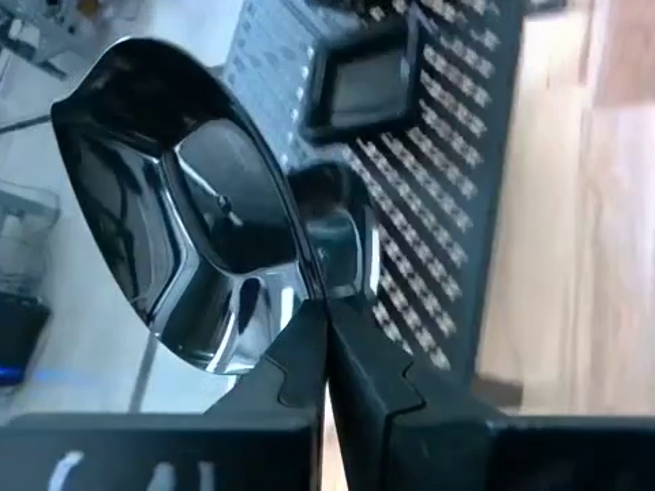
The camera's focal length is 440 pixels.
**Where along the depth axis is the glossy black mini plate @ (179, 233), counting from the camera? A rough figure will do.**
Approximately 14 centimeters.

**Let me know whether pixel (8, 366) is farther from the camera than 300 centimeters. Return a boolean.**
False

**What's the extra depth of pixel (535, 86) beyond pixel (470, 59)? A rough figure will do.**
Approximately 12 centimeters.

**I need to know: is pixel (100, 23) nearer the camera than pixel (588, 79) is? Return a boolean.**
False

